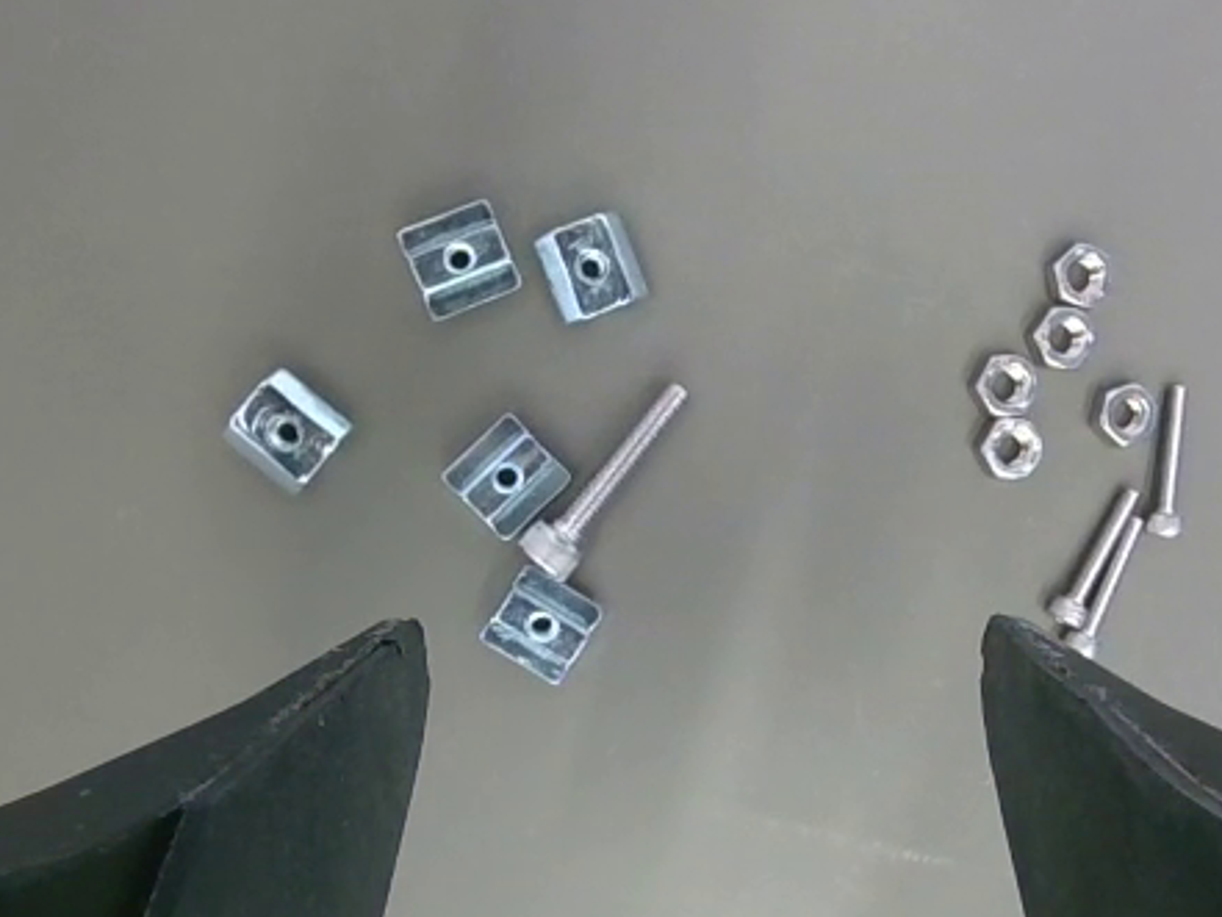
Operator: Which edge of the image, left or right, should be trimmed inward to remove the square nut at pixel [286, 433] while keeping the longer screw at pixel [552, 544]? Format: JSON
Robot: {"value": "left"}
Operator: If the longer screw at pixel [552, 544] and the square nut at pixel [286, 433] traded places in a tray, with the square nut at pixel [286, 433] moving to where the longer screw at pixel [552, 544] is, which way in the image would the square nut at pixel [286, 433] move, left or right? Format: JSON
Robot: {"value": "right"}
